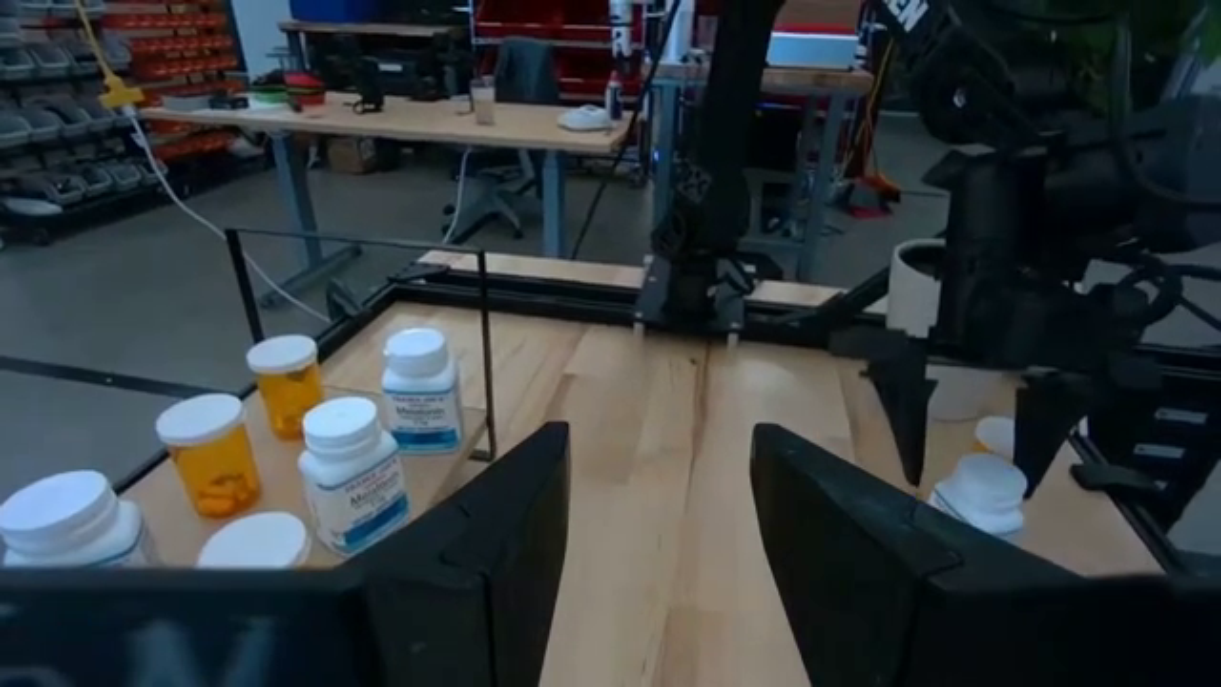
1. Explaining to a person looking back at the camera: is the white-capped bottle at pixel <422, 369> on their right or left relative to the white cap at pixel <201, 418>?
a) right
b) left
b
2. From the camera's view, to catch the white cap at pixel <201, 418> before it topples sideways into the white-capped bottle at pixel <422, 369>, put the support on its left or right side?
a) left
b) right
b
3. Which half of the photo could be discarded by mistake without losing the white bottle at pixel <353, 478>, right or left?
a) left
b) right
b
